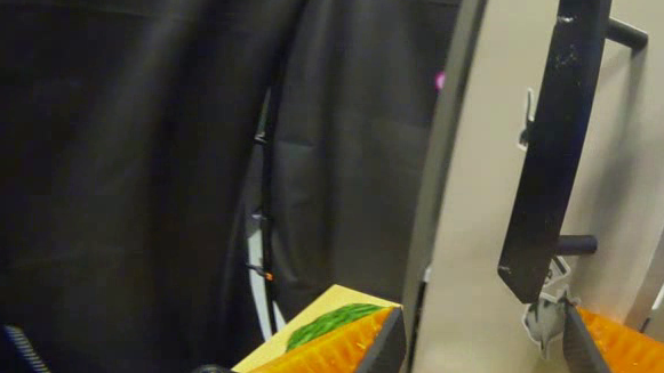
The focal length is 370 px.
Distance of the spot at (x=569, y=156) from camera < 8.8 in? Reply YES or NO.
YES.
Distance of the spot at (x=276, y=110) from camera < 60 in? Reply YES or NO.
YES.
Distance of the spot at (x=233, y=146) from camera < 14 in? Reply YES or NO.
NO.
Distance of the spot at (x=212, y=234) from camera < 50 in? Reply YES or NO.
YES.
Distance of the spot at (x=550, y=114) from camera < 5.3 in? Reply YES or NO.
YES.
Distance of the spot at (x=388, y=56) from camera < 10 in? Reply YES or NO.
NO.
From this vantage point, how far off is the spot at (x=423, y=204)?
13.6 in.
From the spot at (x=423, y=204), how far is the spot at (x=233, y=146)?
16.6 in.
